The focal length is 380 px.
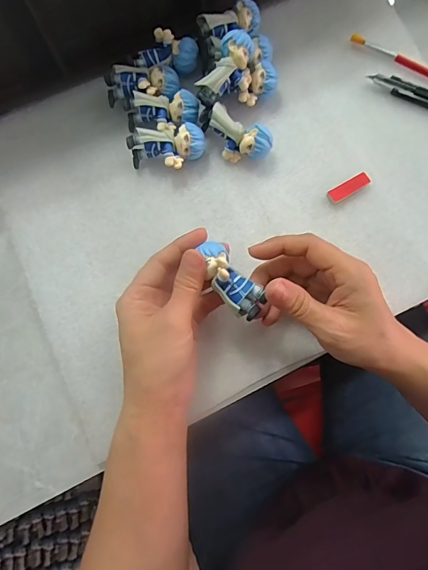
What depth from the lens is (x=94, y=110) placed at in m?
0.345

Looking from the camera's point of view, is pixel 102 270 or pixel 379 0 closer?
pixel 102 270

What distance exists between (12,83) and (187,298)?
0.855ft

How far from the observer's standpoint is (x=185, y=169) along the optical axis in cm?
33.6

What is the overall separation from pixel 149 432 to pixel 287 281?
0.429ft

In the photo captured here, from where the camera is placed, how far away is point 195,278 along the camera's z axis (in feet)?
0.839

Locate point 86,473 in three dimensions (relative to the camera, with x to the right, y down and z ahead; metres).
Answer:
(-0.096, 0.143, 0.289)

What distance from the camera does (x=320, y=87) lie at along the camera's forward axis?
1.141 feet

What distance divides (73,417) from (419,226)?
321 millimetres

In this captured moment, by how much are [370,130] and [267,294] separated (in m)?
0.200

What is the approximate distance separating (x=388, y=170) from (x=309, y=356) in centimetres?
17.5

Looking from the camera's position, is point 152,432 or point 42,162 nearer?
point 152,432

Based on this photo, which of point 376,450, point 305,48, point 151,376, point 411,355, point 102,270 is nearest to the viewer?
point 151,376

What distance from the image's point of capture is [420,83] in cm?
34.4

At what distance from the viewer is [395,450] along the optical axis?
451mm

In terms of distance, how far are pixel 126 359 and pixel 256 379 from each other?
0.345 feet

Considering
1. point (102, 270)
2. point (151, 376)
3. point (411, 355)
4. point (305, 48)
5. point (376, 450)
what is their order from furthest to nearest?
1. point (376, 450)
2. point (305, 48)
3. point (102, 270)
4. point (411, 355)
5. point (151, 376)

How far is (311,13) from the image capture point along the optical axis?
14.20 inches

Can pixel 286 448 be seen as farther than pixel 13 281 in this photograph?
Yes

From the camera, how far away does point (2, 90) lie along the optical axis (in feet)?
1.108

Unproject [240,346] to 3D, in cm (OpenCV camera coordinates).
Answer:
(2.1, 4.9, 30.2)

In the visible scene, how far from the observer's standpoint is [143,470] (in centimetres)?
24.2

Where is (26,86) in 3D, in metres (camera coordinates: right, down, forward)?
(-0.170, -0.180, 0.346)
